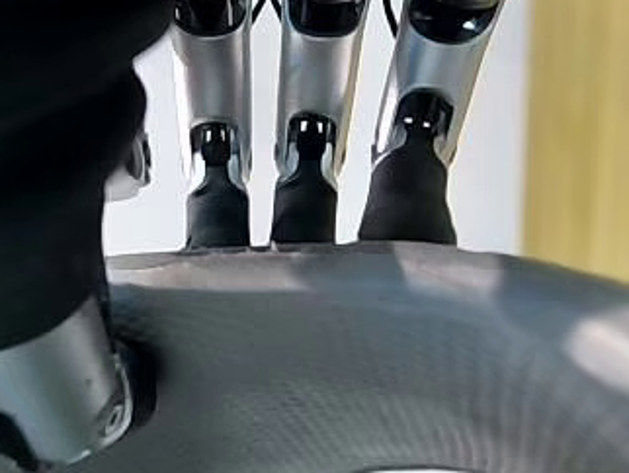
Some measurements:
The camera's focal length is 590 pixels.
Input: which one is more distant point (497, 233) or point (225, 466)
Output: Point (497, 233).
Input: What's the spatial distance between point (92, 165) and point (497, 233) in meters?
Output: ~0.461 m.
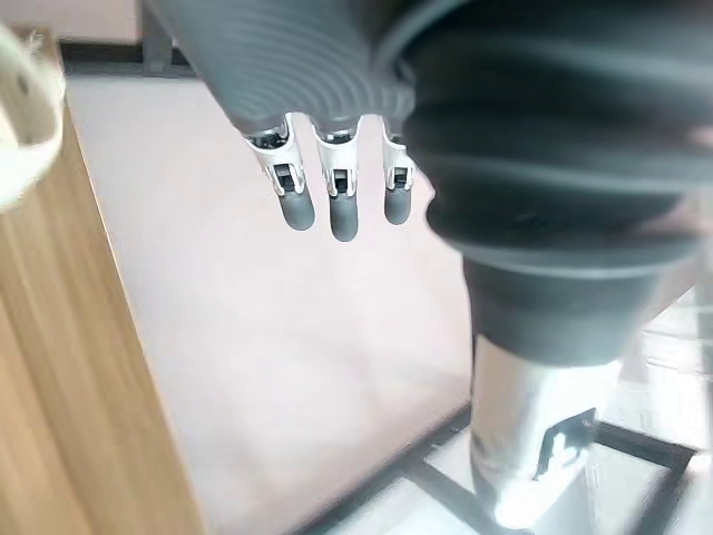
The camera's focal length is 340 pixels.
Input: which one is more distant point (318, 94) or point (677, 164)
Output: Point (318, 94).
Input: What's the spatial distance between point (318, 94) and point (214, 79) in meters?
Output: ~0.023 m.
